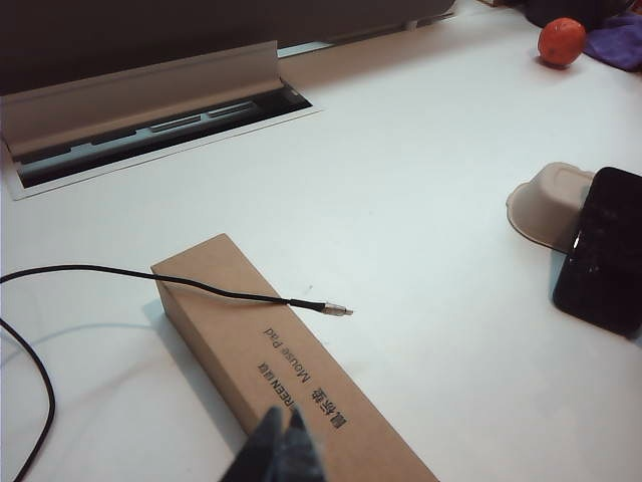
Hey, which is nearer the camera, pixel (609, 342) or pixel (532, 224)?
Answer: Pixel (609, 342)
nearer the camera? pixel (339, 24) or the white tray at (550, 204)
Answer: The white tray at (550, 204)
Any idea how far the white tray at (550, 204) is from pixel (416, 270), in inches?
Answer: 6.6 inches
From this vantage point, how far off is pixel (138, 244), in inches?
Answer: 18.0 inches
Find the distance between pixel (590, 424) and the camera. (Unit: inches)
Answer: 14.6 inches
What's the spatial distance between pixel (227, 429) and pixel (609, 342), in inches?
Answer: 13.9 inches
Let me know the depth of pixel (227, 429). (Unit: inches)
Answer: 13.5 inches
